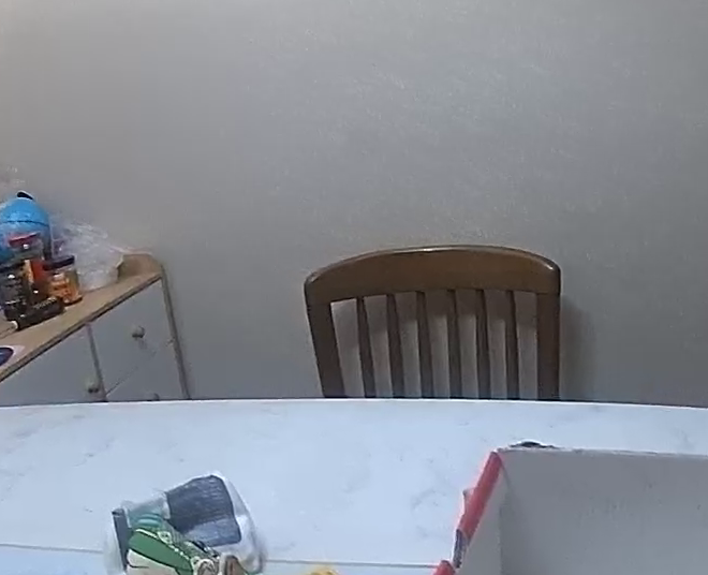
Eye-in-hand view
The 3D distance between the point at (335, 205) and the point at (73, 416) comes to 0.72 m.
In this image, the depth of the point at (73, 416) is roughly 0.93 m.
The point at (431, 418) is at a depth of 0.78 m.
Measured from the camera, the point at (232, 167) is 1.53 m away.
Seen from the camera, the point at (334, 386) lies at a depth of 1.47 m.
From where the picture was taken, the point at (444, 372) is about 1.47 m away.
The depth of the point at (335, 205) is 1.50 m.
